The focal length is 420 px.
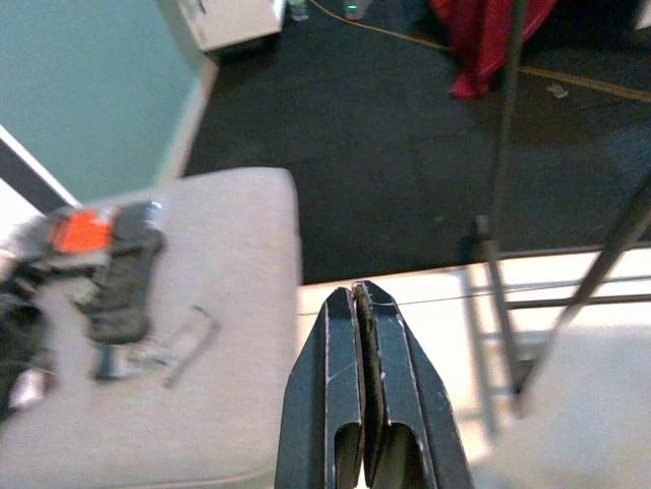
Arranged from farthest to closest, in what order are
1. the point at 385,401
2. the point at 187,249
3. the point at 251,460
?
the point at 187,249, the point at 251,460, the point at 385,401

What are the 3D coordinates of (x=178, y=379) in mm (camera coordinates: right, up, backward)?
(-203, -182, -560)

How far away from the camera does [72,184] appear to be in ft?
3.17

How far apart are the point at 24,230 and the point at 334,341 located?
3.034ft

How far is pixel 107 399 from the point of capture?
1.853 ft

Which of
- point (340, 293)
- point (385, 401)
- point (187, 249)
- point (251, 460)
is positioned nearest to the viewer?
point (385, 401)

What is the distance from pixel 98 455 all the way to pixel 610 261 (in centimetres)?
63.3

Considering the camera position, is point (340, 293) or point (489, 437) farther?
point (489, 437)

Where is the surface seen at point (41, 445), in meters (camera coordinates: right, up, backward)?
(-0.382, -0.267, -0.551)

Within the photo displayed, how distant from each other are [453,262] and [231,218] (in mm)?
525

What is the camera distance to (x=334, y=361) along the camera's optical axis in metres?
0.08

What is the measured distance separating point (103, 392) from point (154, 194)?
0.40 metres

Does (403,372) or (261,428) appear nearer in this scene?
(403,372)

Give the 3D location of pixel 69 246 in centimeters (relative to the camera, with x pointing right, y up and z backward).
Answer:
(-47.0, -0.2, -75.0)

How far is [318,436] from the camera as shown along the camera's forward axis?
65 millimetres

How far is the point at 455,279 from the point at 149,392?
2.186 feet

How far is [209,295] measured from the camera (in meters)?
0.63

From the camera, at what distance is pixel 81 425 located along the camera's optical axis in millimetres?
552

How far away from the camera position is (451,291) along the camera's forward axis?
0.93m

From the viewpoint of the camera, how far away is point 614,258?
387 millimetres

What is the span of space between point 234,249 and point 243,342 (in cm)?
17.2

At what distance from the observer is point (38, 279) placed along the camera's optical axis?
0.73m

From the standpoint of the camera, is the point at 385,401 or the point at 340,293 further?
the point at 340,293
